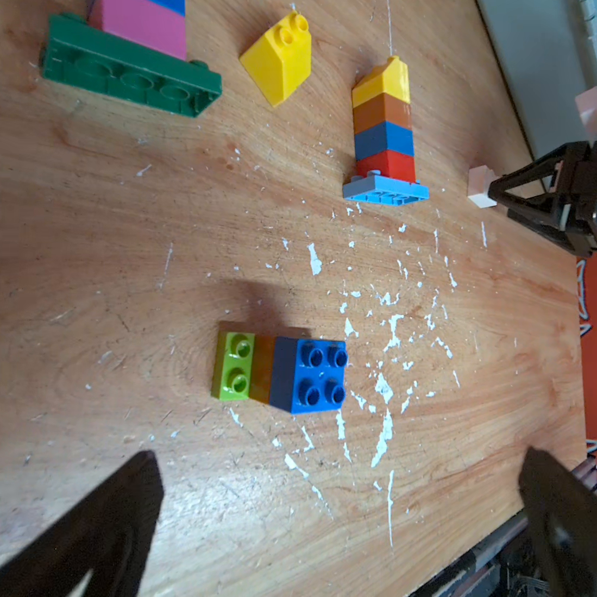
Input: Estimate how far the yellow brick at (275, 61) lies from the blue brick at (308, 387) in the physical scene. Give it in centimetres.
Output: Approximately 16.3 centimetres.
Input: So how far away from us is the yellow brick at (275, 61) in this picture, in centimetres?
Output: Around 20.2 centimetres.
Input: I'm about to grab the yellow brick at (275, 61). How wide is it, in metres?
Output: My estimate is 0.041 metres.
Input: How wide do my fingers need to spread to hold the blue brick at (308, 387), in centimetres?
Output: It's about 3.6 centimetres across.
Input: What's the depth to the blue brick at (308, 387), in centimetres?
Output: The blue brick at (308, 387) sits about 16.6 centimetres away.
